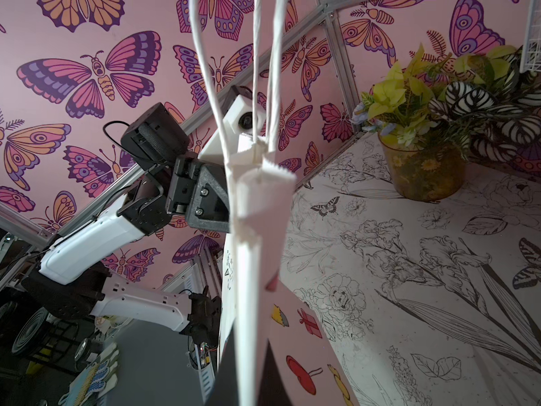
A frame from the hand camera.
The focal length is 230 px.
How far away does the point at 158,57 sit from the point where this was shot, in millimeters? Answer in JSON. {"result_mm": 545}
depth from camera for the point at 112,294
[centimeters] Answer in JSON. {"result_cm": 42.6}
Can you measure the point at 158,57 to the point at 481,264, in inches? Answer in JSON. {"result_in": 32.2}
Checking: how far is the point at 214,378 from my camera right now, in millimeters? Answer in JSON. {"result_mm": 63}
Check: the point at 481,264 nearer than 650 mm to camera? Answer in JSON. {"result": true}
